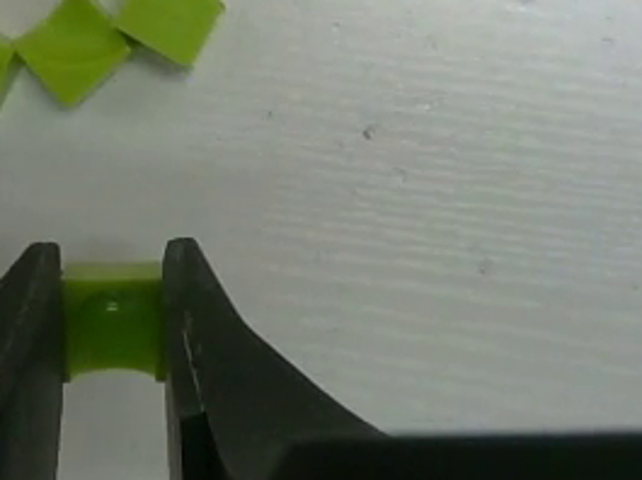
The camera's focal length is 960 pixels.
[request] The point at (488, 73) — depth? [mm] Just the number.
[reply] 183
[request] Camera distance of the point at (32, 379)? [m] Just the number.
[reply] 0.097
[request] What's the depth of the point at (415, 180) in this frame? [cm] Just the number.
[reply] 18.6
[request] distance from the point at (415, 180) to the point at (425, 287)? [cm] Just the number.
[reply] 2.1
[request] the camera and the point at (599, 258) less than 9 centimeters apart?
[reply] No.
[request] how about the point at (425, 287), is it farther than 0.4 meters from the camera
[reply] No.
